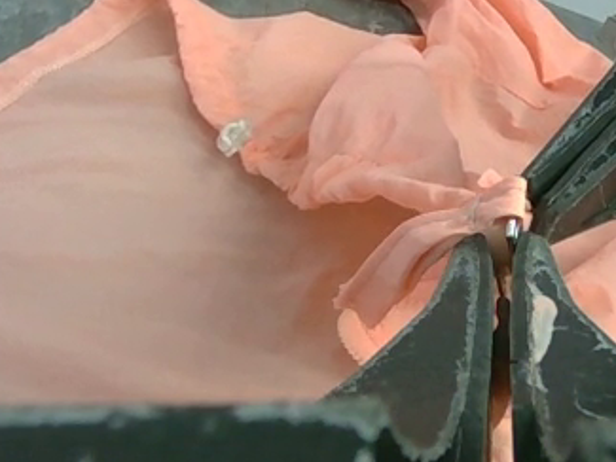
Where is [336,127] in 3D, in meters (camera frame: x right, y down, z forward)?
(0.013, -0.046, 0.367)

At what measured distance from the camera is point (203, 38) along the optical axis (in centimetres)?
42.2

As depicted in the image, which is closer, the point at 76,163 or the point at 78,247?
the point at 78,247

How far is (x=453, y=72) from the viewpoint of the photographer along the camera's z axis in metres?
0.462

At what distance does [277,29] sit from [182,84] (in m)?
0.054

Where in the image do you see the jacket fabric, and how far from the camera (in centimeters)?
[78,243], 34.4 centimeters

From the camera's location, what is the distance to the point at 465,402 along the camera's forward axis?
0.255 ft

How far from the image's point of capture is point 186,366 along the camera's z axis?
31.6 centimetres

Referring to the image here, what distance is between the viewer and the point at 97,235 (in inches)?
13.72

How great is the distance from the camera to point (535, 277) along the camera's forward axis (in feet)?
0.377

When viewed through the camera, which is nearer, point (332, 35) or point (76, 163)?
point (76, 163)

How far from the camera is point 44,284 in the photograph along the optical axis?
328mm

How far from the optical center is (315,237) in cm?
37.1

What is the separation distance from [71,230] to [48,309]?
38 mm

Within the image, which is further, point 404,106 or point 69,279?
point 404,106

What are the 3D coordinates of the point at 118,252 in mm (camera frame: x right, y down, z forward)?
(-70, 7, 345)

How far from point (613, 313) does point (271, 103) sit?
0.628 ft

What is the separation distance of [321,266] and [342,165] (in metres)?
0.044
